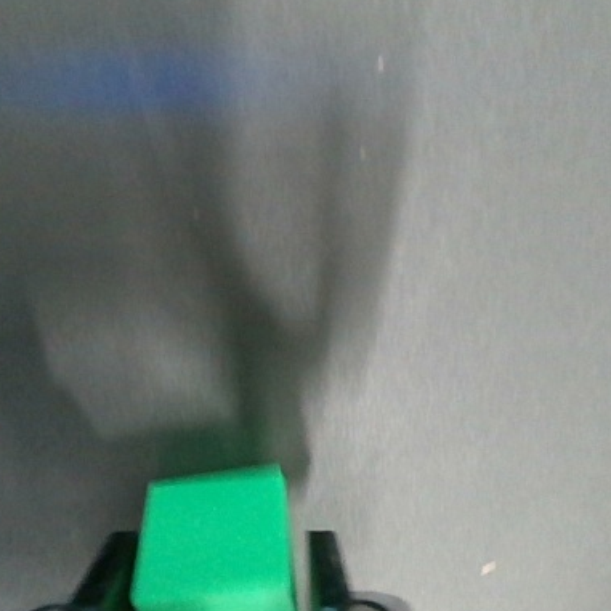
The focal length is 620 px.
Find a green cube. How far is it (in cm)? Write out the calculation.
Location: (214, 579)
Edges: (134, 588), (291, 569)
Apparent span = √((291 - 134)² + (588 - 569)²) = 158 px
Real span ≈ 3.3 cm
Distance = focal length × real span / apparent span = 620 × 3.3 / 158 = 12.9 cm
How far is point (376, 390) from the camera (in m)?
0.145
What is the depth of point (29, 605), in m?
0.182
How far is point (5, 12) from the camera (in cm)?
9.8
